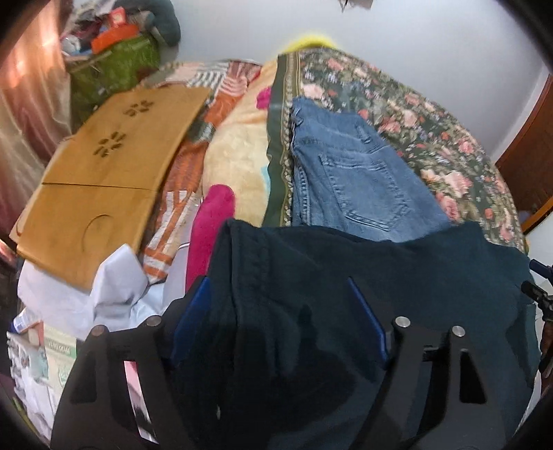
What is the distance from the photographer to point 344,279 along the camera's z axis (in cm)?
17.9

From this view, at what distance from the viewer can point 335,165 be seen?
0.971ft

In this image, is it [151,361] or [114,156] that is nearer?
[151,361]

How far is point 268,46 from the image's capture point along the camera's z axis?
3.100 ft

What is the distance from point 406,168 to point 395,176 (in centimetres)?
3.3

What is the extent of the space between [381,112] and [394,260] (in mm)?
391

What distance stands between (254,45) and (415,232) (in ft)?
4.346

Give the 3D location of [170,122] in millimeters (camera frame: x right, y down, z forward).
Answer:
(-209, -199, 346)

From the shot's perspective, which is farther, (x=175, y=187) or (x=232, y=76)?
(x=232, y=76)

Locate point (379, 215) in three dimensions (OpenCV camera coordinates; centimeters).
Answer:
(13.2, -1.1, 25.5)

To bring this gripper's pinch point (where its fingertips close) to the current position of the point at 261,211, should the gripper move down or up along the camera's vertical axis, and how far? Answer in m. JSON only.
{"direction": "up", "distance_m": 0.049}

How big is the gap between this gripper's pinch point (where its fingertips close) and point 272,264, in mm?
44

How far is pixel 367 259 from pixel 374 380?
0.371ft

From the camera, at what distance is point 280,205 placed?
253 mm

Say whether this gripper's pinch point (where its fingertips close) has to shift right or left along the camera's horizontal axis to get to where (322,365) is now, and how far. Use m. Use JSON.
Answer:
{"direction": "right", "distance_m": 0.033}

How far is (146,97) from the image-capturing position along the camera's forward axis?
1.280ft

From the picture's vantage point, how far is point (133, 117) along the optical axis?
34.3cm

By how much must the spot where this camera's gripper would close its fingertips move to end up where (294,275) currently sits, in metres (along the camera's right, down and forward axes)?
(0.014, 0.008, 0.044)

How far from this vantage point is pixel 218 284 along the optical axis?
0.506ft

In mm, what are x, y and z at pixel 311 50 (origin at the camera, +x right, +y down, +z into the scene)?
(98, -502, 458)

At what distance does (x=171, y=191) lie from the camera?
30.9 centimetres

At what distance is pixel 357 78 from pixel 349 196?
0.373 meters

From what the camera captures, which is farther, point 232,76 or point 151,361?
point 232,76

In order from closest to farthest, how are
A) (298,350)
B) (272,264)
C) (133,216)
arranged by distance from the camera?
(298,350)
(272,264)
(133,216)

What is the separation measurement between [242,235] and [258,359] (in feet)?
0.333

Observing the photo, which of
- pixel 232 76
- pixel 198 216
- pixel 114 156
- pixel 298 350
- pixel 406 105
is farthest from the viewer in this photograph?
pixel 232 76

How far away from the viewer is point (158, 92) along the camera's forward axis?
406 millimetres
